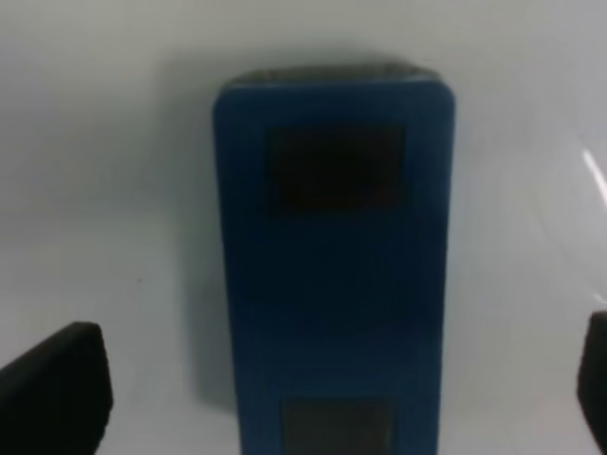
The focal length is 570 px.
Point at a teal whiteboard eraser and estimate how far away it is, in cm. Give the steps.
Position in the image: (332, 275)
Endpoints: (224, 258), (446, 258)
Size in the image = 446 - 224 = 222 px
Actual size ~ 4.7 cm
Distance from the camera = focal length * actual size / size in the image = 570 * 4.7 / 222 = 12.1 cm
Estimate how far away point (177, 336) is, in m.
0.15
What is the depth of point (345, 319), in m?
0.13
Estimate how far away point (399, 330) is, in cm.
12.6
